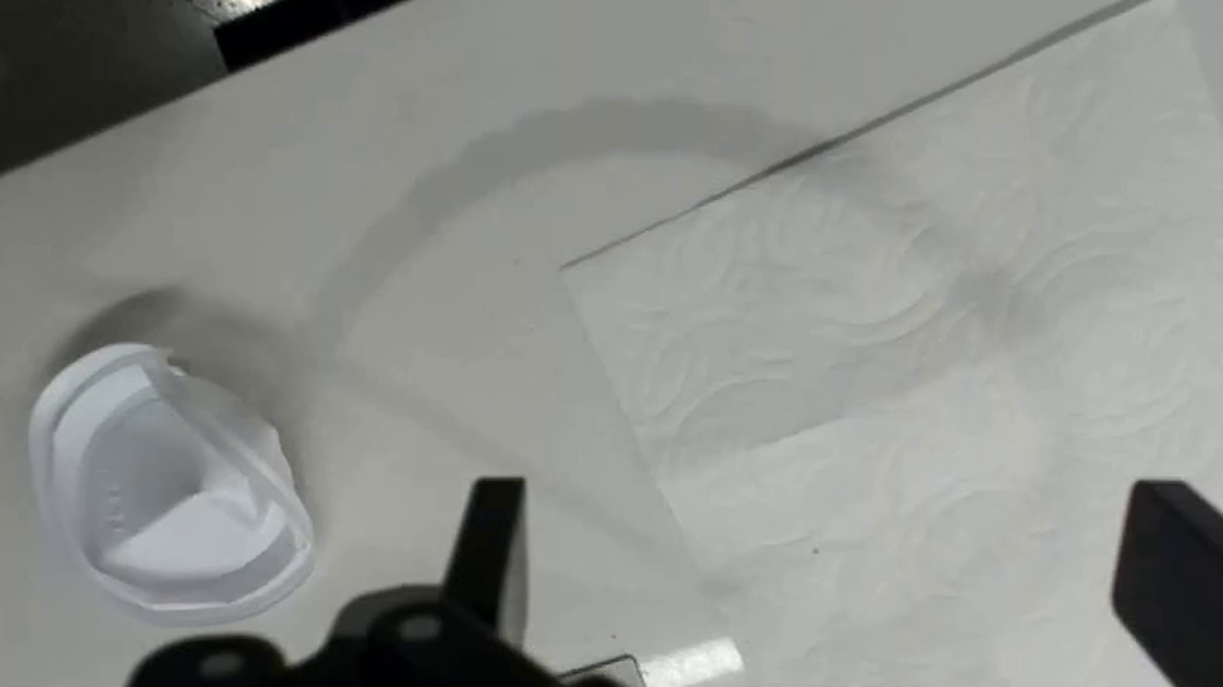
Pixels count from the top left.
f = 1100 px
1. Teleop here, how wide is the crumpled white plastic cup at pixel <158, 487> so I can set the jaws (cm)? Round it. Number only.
10
